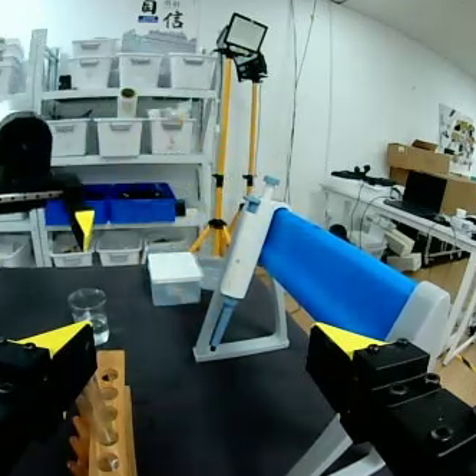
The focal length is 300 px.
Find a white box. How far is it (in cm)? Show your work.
Pixel: (174, 277)
Endpoints: (150, 280), (203, 277)
Apparent size = √((203 − 150)² + (280 − 277)²) = 53 px
Real size ≈ 10.8 cm
Depth = focal length × real size ÷ apparent size = 300 × 10.8 ÷ 53 = 61.1 cm
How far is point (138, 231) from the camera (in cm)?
227.5
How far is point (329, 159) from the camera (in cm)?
272.3
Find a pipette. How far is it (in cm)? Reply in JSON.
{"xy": [235, 263], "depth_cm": 33.8}
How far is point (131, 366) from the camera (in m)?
0.430
